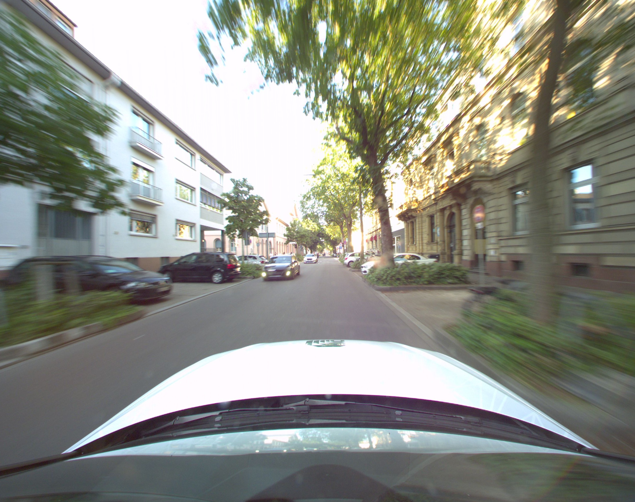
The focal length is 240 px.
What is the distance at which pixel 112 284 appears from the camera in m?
6.81

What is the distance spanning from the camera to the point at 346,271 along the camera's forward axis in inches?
718

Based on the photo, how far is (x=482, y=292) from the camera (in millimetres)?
3852

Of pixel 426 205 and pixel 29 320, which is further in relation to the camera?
pixel 426 205

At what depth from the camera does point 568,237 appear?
8138mm

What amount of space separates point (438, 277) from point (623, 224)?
5155 mm

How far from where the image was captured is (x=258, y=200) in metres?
16.4

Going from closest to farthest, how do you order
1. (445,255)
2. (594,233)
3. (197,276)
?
1. (594,233)
2. (197,276)
3. (445,255)

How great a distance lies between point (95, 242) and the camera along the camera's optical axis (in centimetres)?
1181

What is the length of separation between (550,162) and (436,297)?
505 cm

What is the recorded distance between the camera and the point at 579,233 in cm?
780

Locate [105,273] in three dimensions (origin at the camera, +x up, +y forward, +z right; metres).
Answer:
(-0.69, 6.98, -6.36)

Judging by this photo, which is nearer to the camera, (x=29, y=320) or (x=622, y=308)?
(x=622, y=308)

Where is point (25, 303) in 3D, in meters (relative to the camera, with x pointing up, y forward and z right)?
(-1.11, 4.92, -6.13)

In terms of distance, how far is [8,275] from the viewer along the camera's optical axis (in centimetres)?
853

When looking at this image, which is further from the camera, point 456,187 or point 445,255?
point 445,255

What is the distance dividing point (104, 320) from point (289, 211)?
63741mm

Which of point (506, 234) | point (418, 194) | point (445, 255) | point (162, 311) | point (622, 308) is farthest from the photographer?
point (418, 194)

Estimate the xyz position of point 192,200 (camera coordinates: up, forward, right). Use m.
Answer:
(4.23, 20.60, -11.18)

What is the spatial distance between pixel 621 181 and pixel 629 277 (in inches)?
104

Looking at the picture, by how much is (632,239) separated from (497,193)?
5.54m

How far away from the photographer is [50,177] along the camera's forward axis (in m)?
5.19

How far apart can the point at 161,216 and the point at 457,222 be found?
64.3ft
